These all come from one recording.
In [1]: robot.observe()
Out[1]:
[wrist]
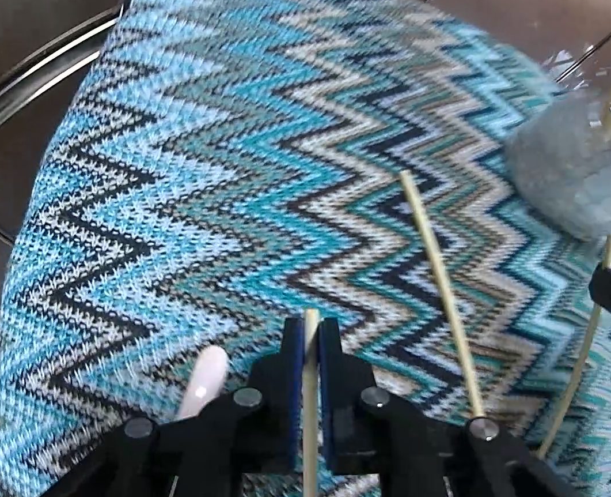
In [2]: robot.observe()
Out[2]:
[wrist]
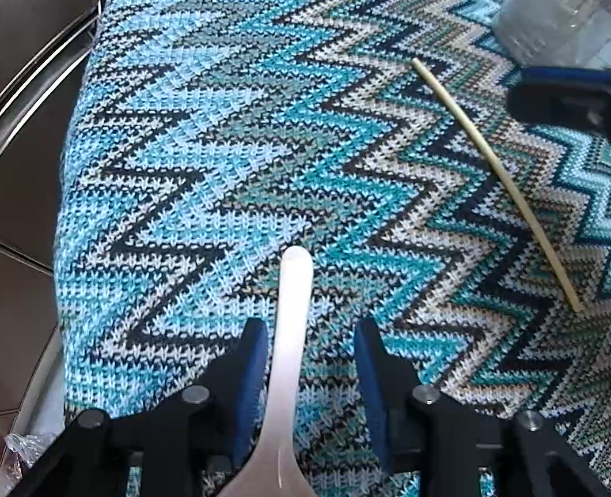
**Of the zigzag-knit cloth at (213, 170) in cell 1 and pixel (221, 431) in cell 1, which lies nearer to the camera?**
pixel (221, 431) in cell 1

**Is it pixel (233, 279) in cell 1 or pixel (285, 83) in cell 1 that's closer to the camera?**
pixel (233, 279) in cell 1

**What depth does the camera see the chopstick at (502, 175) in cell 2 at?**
0.19 metres

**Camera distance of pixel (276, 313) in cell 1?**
0.17 metres

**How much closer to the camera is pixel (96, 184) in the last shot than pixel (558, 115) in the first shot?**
0.04 metres

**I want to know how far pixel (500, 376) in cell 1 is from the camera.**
0.20 metres

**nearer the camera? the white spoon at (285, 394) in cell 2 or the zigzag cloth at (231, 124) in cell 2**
the white spoon

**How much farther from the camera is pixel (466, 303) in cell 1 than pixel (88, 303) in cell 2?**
0.06 metres

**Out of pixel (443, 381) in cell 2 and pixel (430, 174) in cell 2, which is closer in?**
pixel (443, 381) in cell 2

